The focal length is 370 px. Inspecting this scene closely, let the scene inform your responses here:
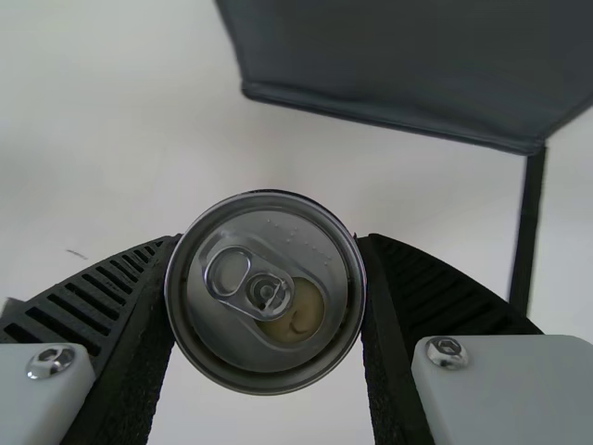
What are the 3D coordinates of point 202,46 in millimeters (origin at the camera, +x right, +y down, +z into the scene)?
(-103, -190, 393)

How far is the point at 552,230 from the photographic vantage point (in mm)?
331

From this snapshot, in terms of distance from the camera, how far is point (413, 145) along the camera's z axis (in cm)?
35.5

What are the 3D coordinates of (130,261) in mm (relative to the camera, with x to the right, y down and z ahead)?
(-47, 11, 101)

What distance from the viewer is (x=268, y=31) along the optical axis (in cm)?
28.4

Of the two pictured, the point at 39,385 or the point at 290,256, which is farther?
the point at 290,256

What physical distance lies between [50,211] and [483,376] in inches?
16.28

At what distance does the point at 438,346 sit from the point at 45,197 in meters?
0.414

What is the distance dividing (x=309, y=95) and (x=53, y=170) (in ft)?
0.898

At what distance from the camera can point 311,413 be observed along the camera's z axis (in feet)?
1.015

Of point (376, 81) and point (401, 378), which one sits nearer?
point (401, 378)

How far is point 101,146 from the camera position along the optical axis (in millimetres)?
375

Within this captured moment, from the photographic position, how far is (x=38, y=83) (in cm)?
39.6

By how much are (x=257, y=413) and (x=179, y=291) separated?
0.260 meters

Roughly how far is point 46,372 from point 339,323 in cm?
6.5

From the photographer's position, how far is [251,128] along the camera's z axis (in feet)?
1.211

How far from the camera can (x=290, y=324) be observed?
97 mm

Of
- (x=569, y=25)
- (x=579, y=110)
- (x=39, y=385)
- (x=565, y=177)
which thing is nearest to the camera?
(x=39, y=385)

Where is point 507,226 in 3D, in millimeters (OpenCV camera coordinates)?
(194, 4, 334)

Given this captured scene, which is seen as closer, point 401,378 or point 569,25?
point 401,378

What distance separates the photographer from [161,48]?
395 mm

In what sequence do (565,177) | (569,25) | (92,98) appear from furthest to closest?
(92,98), (565,177), (569,25)

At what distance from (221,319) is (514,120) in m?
0.325
